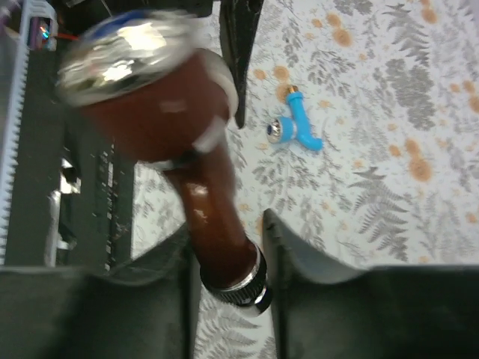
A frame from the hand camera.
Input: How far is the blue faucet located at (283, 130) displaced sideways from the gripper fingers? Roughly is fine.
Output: I'd say 3 inches right.
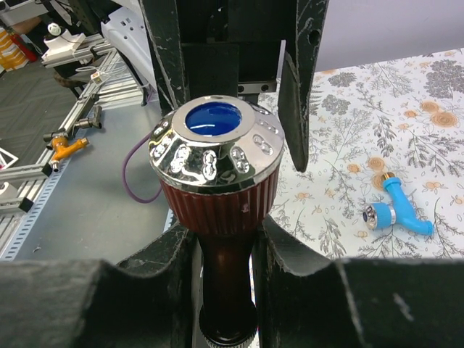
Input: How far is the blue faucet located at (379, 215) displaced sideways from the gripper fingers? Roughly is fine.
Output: I'd say 9 inches right.
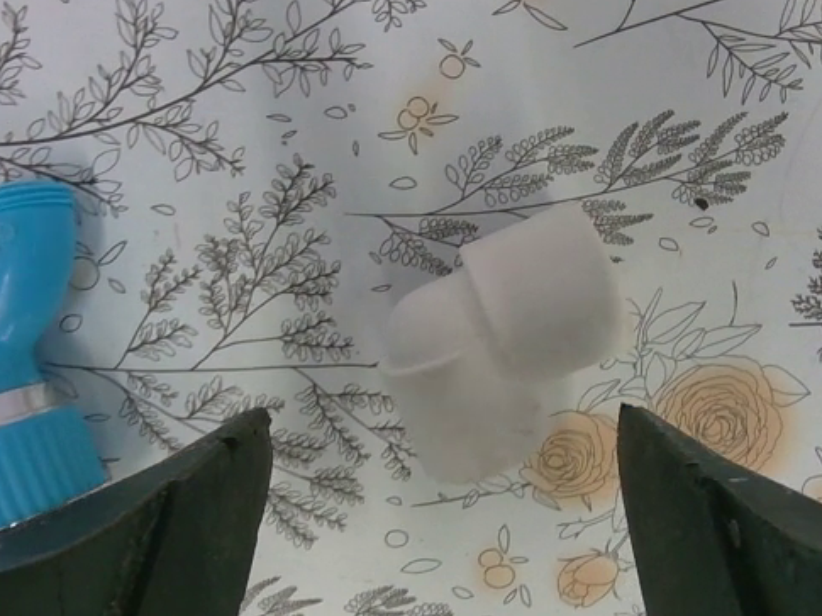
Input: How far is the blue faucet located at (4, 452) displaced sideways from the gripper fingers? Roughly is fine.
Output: I'd say 4 inches left.
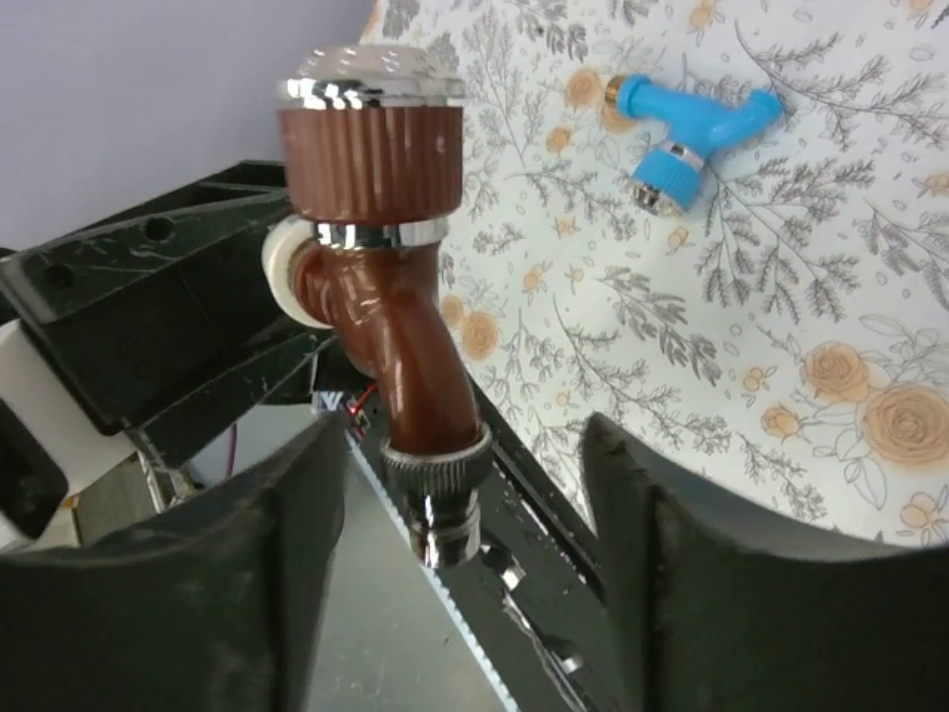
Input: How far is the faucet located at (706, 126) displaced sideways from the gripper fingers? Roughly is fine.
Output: I'd say 6 inches right.
